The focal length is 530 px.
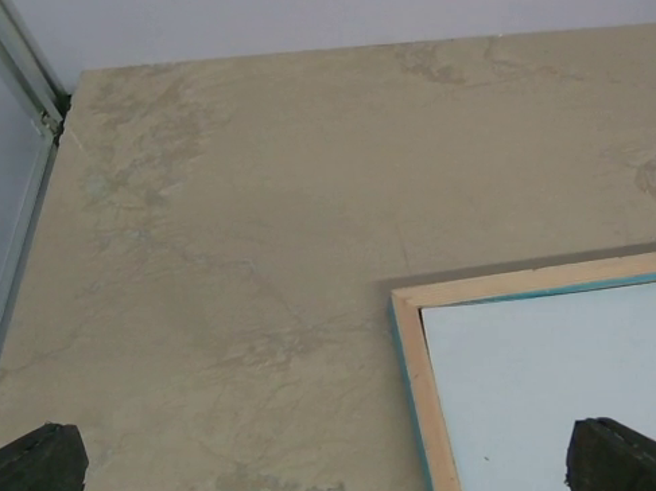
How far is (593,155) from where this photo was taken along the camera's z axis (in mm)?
400

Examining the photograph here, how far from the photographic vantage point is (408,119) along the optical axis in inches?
16.91

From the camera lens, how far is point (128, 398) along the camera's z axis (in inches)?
12.44

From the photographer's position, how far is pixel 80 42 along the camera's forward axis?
18.20 inches

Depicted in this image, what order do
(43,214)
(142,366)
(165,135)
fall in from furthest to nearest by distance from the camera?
(165,135) > (43,214) > (142,366)

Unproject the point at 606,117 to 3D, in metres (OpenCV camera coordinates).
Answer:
(0.220, -0.101, 0.420)

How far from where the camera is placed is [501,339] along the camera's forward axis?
324 millimetres

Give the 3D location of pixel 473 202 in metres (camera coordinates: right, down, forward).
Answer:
(0.105, -0.031, 0.382)

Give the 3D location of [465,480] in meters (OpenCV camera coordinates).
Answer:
(0.075, 0.129, 0.282)

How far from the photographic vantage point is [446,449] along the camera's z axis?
0.286 m

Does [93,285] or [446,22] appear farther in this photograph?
[446,22]

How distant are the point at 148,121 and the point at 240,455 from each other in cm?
28.9

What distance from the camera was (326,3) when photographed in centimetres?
44.6

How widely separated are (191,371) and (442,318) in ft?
0.526

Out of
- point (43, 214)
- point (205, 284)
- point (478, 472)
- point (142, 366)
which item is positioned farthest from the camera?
point (43, 214)

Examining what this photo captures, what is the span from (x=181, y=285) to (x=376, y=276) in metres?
0.133

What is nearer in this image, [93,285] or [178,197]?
[93,285]

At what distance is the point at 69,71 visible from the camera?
1.593 ft

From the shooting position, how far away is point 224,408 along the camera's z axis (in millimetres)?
310

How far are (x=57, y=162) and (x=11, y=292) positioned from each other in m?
0.111

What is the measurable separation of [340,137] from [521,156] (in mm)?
140
